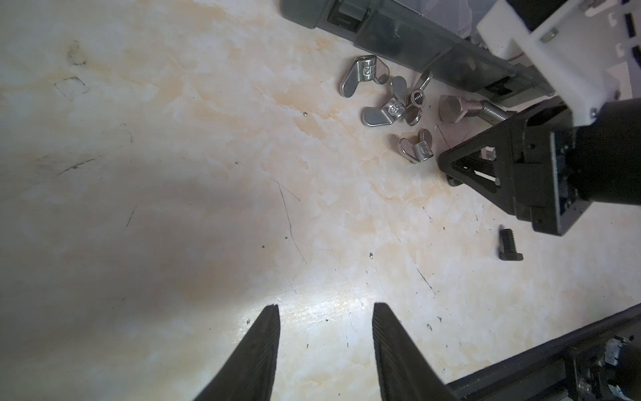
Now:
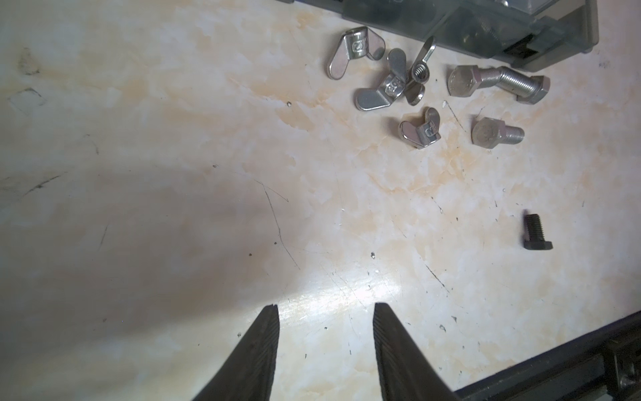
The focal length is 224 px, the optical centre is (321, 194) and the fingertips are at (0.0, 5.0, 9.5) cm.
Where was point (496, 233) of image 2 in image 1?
[476, 243]
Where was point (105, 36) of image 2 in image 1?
[148, 38]
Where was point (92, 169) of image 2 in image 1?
[125, 155]
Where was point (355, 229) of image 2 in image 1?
[357, 230]
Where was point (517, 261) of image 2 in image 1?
[494, 270]
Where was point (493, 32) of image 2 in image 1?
[477, 71]
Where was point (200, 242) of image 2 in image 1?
[217, 232]
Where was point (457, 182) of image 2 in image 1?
[445, 196]
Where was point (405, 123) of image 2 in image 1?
[404, 140]
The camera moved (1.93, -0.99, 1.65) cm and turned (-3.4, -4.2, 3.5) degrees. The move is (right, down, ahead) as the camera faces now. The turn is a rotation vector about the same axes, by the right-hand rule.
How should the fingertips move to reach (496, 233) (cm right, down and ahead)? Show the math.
In image 1: (476, 243)
Lens distortion: small
Without the rotation = (476, 243) rotated by (3.4, 4.2, -3.5) degrees = (502, 221)
Shift in y = 221 − 233 = -12 px
Pixels from centre = 221 − 194 = 27 px
Depth = (focal length × move down − pixels from centre × move ahead) ÷ shift = (224 × (-0.99) − 27 × 1.65) ÷ (-12) = (-221.76 − 44.55) ÷ (-12) = -266.31 ÷ (-12) = 22.2 cm
Right of the camera ≈ 17.4 cm
Down from the camera ≈ 3.6 cm
Offset = (right, down, depth) − fingertips = (17.4, 3.6, 22.2) − (0.0, 5.0, 9.5) = (17.4, -1.4, 12.7) cm
Between the fingers? no
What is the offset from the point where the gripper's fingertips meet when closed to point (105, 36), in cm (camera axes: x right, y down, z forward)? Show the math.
In image 1: (148, 38)
Lens distortion: small
Without the rotation = (148, 38) rotated by (3.4, 4.2, -3.5) degrees = (157, 37)
Shift in x = 157 − 105 = 52 px
Pixels from centre = 157 − 321 = -164 px
Depth = (focal length × move right − pixels from centre × move ahead) ÷ shift = (224 × 1.93 − (-164) × 1.65) ÷ 52 = (432.32 − (-270.6)) ÷ 52 = 702.92 ÷ 52 = 13.5 cm
Right of the camera ≈ -13.1 cm
Down from the camera ≈ -8.9 cm
Offset = (right, down, depth) − fingertips = (-13.1, -8.9, 13.5) − (0.0, 5.0, 9.5) = (-13.1, -13.9, 4.0) cm
Between the fingers? no
